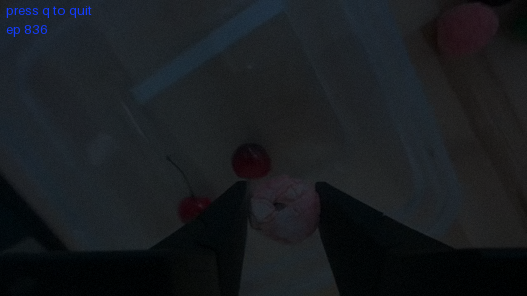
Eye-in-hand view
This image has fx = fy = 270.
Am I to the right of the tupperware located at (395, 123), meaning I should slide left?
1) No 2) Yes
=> 1
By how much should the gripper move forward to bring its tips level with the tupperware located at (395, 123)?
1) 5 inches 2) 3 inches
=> 2
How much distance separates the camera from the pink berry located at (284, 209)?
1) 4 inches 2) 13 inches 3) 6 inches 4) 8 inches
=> 1
